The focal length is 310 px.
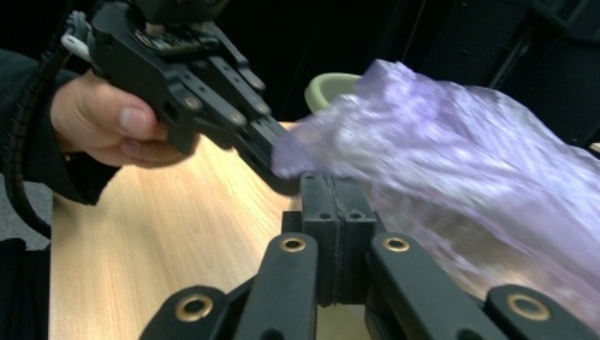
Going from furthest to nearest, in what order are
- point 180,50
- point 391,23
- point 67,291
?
point 391,23
point 67,291
point 180,50

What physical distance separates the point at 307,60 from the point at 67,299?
1489 mm

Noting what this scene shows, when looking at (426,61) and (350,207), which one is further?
(426,61)

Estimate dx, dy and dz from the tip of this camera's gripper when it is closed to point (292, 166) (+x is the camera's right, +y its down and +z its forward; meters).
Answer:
(-0.012, -0.008, 0.019)

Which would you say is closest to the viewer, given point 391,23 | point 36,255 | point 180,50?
point 180,50

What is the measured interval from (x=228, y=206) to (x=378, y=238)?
33.4cm

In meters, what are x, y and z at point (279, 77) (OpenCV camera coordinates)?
(-0.101, -0.472, 1.566)

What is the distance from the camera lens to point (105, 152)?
0.210 m

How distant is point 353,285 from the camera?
0.079 metres

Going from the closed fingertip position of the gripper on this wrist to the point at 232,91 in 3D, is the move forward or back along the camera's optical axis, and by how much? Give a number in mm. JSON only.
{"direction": "forward", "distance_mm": 66}

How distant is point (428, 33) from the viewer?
151.7cm

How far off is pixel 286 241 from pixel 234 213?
31.9 cm

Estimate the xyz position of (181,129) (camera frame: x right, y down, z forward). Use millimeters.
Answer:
(-61, -21, 159)

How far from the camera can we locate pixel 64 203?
12.30 inches

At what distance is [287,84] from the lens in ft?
5.257

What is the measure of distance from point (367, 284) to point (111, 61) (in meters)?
0.159

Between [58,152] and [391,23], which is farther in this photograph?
[391,23]

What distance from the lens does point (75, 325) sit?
0.743 ft

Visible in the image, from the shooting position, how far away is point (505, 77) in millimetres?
1854

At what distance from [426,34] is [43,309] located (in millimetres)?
1709

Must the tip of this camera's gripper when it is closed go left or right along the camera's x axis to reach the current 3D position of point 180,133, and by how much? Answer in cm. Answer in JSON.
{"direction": "left", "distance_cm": 7.3}

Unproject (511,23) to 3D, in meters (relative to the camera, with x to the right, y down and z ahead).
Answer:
(0.927, -0.640, 1.333)

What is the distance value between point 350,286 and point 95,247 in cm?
29.0

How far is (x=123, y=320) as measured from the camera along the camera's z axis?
0.238m

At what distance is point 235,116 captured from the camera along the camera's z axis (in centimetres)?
15.6

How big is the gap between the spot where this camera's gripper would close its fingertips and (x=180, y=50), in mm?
115

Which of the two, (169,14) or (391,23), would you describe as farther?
(391,23)
